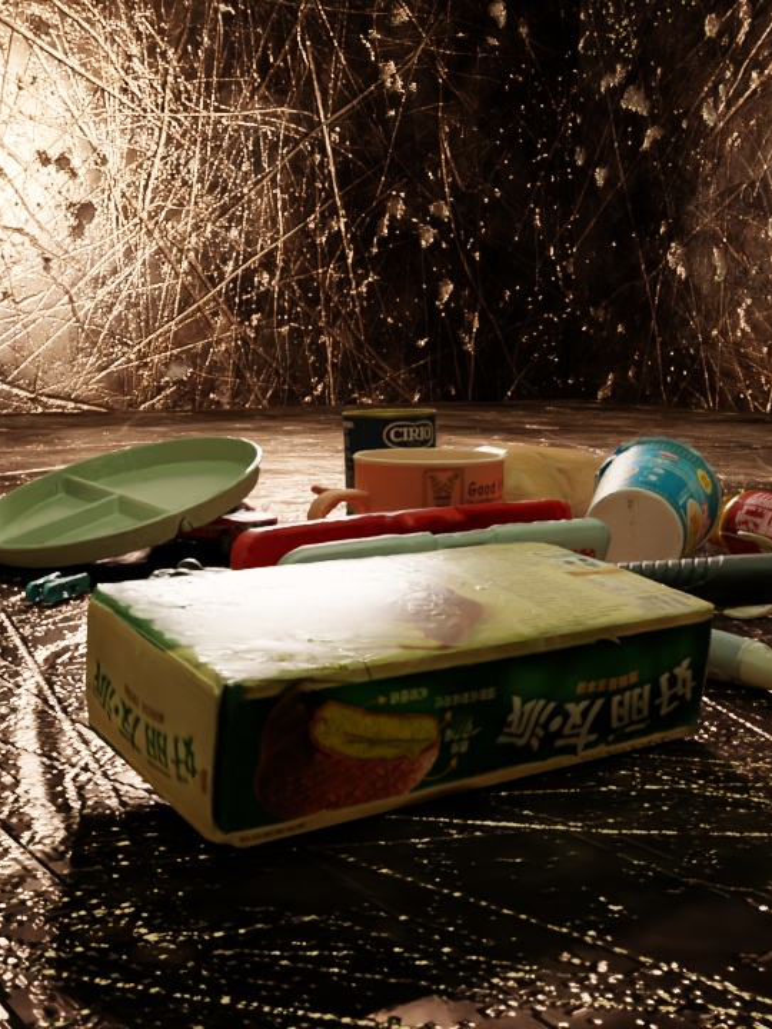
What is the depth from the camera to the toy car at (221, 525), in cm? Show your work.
Edges: (178, 536), (277, 516)
Real span parallel to the image plane ≈ 8.1 cm
Span in pixels = √((277 − 178)² + (536 − 516)²) = 101 px
Focal length ≈ 1310 px
Depth = focal length × real span ÷ span in pixels = 1310 × 8.1 ÷ 101 = 105.1 cm
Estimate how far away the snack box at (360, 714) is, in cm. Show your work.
Edges: (87, 722), (708, 663)
Real span parallel to the image plane ≈ 25.4 cm
Span in pixels = √((708 − 87)² + (722 − 663)²) = 624 px
Depth = focal length × real span ÷ span in pixels = 1310 × 25.4 ÷ 624 = 53.3 cm
